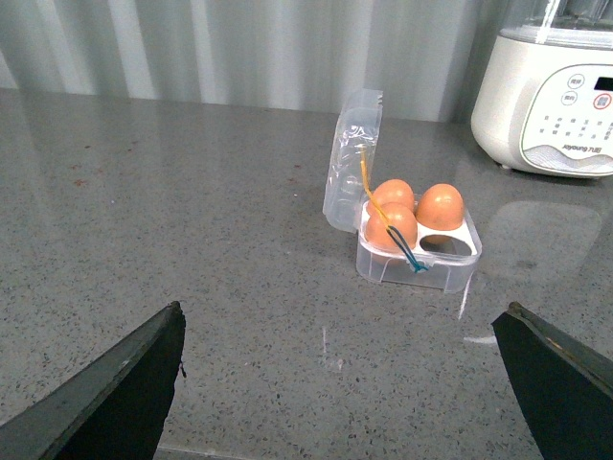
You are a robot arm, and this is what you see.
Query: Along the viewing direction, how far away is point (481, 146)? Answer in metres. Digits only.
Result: 0.575
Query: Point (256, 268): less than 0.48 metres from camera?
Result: Yes
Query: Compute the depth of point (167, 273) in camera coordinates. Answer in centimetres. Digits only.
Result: 31.7
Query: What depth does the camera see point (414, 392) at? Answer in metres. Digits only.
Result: 0.233
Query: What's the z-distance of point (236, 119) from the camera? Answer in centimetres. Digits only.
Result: 70.3
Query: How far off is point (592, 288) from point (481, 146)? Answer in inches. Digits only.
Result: 12.1
